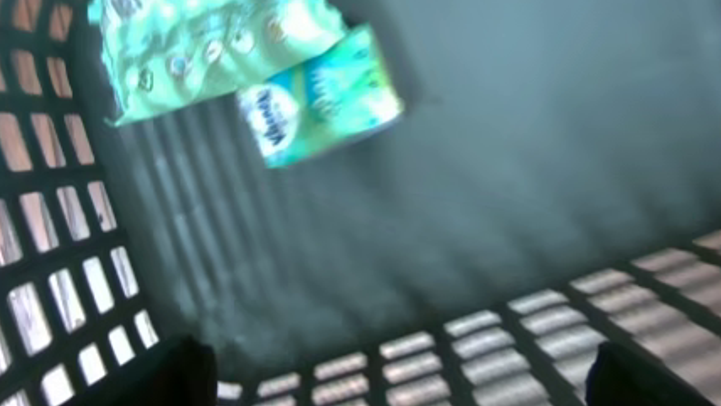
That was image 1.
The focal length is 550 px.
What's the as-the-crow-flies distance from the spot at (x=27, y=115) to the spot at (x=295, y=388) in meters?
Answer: Roughly 0.179 m in a straight line.
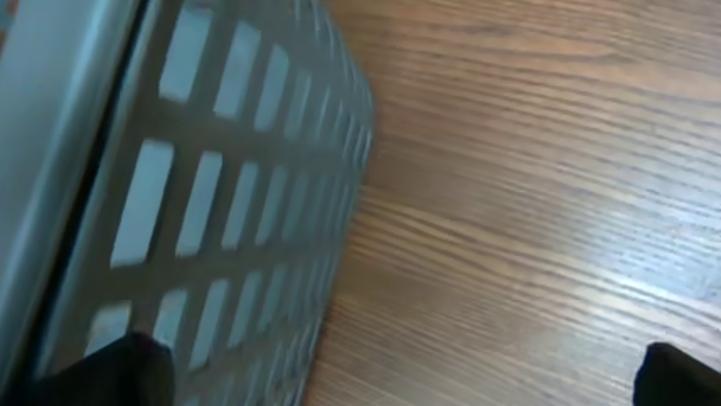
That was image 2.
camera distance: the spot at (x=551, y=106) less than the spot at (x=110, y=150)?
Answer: no
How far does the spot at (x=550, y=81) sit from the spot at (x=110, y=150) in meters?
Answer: Estimated: 0.278 m.
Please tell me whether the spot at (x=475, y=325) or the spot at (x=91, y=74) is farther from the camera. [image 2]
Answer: That would be the spot at (x=475, y=325).
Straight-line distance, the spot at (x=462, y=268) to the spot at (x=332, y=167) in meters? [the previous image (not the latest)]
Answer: Somewhere around 0.093 m.
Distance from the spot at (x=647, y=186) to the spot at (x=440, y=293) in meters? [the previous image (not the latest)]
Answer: 0.134 m
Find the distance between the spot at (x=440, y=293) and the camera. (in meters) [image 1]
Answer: Approximately 0.309 m.
